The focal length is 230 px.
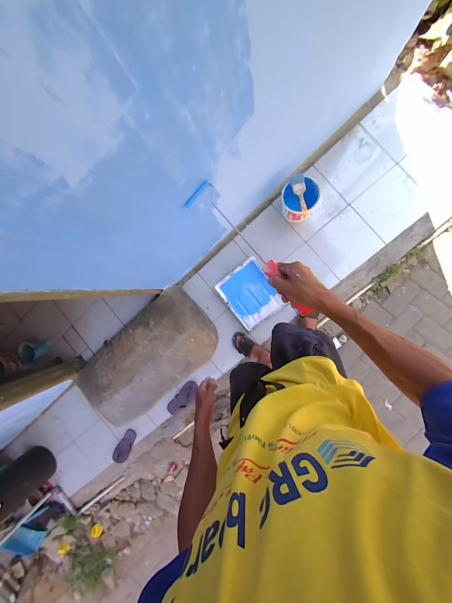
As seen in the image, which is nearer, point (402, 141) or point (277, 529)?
point (277, 529)

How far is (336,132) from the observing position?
1.222 meters

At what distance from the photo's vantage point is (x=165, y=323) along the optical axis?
4.525 feet

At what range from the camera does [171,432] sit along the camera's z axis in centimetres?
152.4

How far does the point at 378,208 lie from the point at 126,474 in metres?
2.328

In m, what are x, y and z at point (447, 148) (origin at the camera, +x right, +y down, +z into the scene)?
(1.143, -0.790, 1.182)

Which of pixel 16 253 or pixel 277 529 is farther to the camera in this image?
pixel 16 253

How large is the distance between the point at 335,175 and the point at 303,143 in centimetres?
28.7

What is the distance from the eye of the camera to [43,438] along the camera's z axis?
1.653m

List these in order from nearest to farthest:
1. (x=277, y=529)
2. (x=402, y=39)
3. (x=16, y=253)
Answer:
(x=277, y=529) → (x=16, y=253) → (x=402, y=39)

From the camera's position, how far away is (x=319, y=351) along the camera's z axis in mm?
595

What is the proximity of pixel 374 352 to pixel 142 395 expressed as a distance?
1.455m

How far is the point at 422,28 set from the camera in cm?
121.7

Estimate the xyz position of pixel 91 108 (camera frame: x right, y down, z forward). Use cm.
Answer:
(-22.0, -31.5, 37.4)

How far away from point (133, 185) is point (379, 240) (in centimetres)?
125.2

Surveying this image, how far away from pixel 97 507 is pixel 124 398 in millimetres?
987

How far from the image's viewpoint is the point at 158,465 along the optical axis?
5.410ft

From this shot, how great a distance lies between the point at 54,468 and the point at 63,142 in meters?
2.206

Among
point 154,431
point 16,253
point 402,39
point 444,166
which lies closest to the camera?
point 16,253

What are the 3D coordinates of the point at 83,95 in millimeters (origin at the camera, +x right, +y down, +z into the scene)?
(-221, -318, 353)

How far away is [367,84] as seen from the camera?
41.60 inches

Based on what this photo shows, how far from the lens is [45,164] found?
39.1cm

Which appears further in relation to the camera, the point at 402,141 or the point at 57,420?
the point at 57,420
